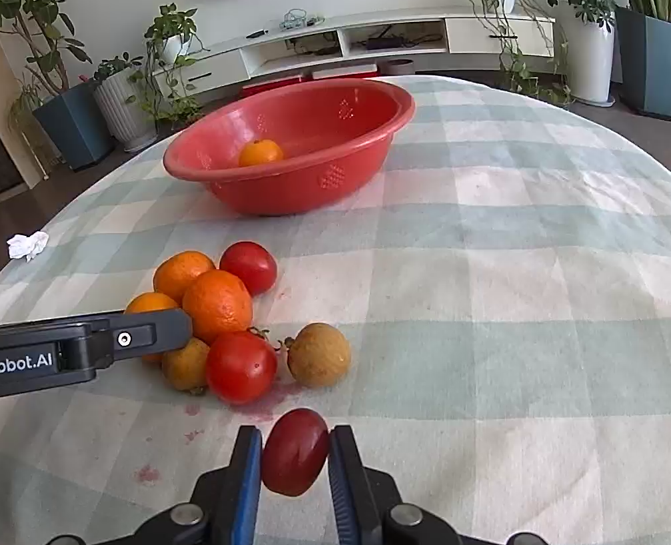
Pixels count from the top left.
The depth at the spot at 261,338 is 176 millimetres.
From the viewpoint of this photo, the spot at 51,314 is 260 millimetres away.
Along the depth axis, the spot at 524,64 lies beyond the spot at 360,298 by 1365 millimetres.
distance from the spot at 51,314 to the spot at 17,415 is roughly 94 millimetres
